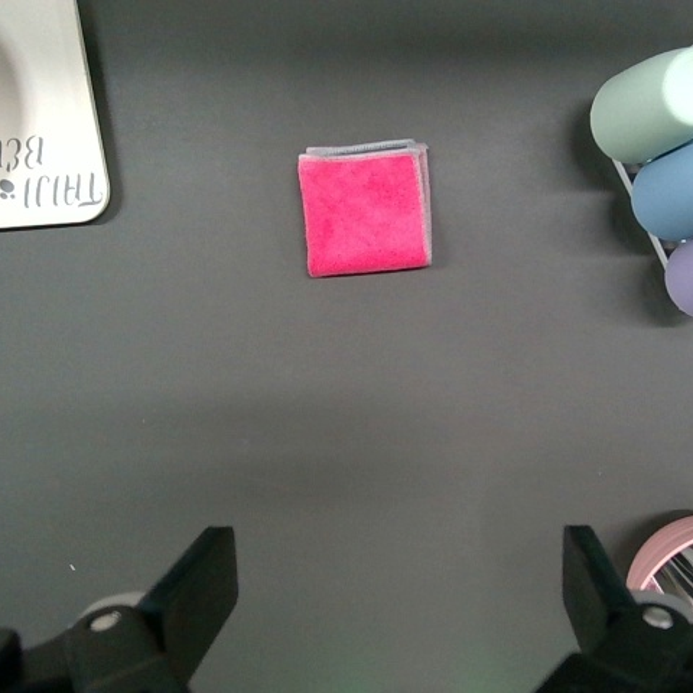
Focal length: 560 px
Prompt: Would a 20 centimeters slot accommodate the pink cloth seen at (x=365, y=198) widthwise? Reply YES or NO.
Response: YES.

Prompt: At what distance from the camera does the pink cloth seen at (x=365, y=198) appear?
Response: ~53.6 centimeters.

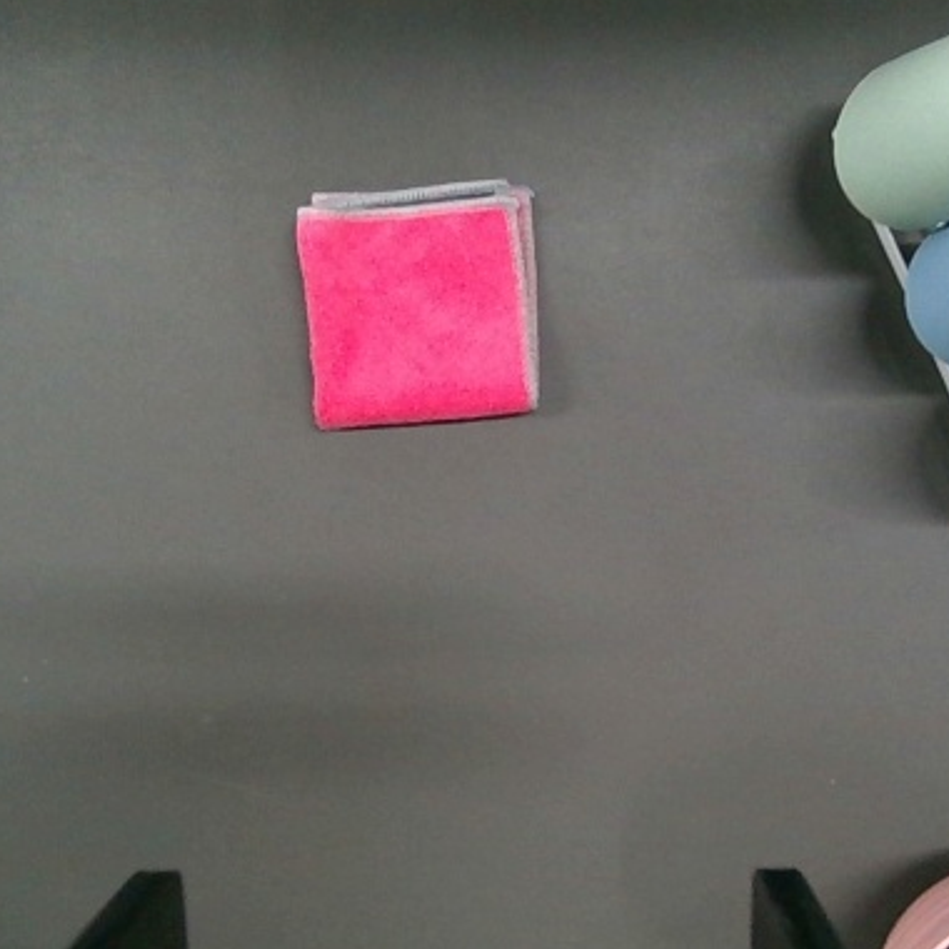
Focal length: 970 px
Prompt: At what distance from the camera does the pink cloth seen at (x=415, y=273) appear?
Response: ~50.8 centimeters.

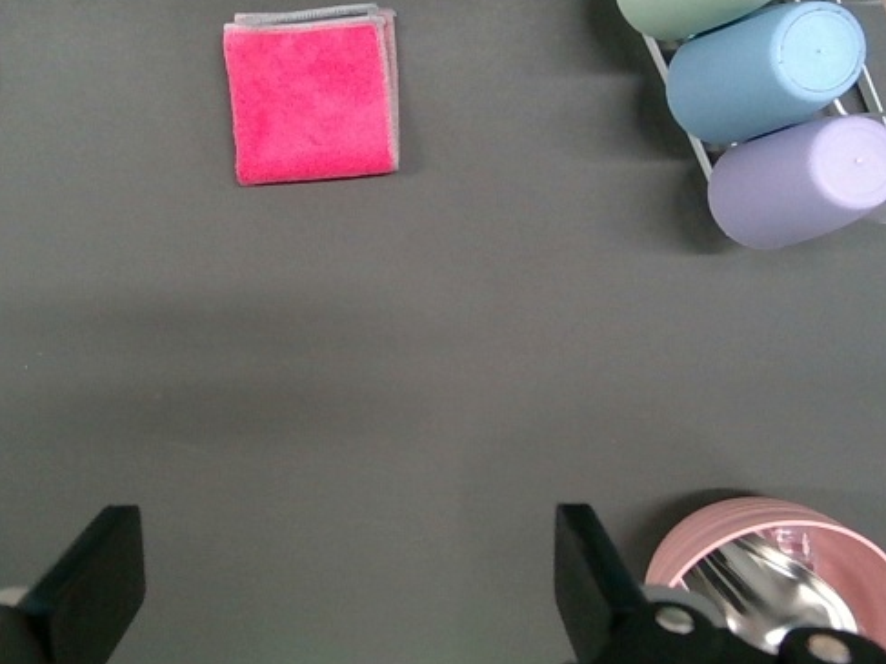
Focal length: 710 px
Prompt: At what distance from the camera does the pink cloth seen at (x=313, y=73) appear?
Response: ~50.9 centimeters.

